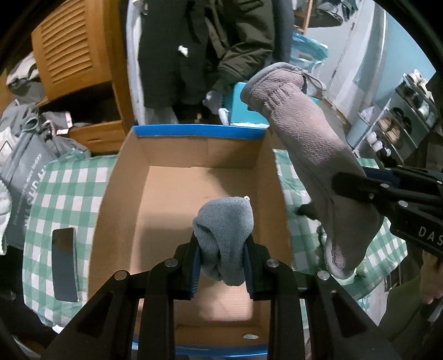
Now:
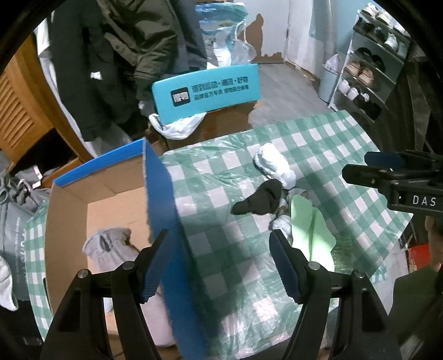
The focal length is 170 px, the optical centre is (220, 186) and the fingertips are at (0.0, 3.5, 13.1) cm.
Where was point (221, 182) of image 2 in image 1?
[289, 186]
